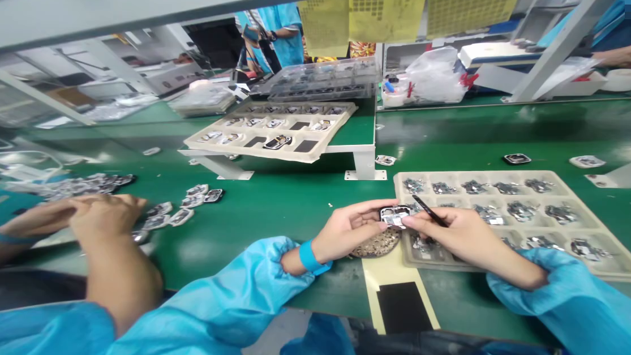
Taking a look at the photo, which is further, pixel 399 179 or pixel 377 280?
pixel 399 179

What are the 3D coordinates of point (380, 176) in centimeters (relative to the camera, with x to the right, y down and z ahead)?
(15.3, -0.5, 39.7)

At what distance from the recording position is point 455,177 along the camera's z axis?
32.0cm

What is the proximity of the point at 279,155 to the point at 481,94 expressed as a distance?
73.5 centimetres

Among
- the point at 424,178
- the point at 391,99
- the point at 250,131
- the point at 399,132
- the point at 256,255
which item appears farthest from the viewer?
the point at 399,132

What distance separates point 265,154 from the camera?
320 millimetres

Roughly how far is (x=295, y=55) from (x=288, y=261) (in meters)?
1.539

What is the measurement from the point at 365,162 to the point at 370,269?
24.6cm

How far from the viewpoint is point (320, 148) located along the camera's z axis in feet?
0.953

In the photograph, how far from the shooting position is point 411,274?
250mm

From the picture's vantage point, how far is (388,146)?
78.6 cm

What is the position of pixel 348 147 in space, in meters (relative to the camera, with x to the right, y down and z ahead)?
(0.059, -0.070, 0.304)

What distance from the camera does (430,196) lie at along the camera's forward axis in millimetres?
304

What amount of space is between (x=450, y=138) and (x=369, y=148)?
0.693 m

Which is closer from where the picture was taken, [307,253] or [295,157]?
[307,253]

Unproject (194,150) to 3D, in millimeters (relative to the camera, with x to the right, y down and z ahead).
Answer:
(-239, -73, 409)

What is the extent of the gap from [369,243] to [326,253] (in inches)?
4.37

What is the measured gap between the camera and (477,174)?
1.004 feet

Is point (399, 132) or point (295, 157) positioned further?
point (399, 132)

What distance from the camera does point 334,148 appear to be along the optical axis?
305 millimetres

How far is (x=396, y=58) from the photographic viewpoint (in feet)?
7.978

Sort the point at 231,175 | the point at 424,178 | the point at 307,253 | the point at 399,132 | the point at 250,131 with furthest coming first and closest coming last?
1. the point at 399,132
2. the point at 231,175
3. the point at 250,131
4. the point at 424,178
5. the point at 307,253

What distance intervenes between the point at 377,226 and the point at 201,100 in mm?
1053
